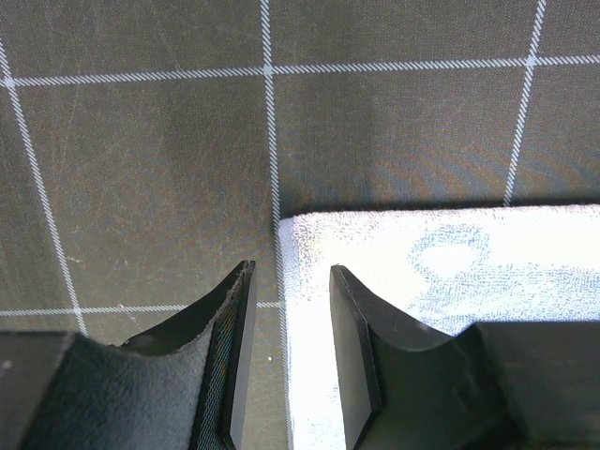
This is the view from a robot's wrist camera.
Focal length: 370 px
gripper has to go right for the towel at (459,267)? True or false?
True
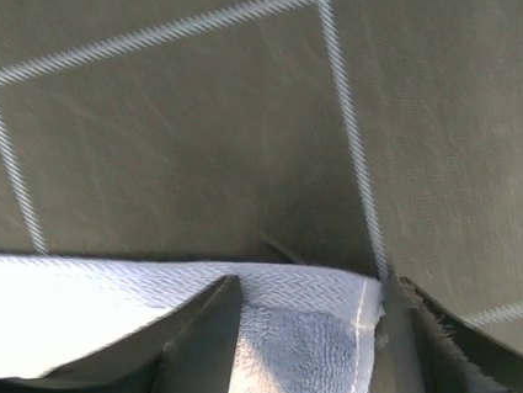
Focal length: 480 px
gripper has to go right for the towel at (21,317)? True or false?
False
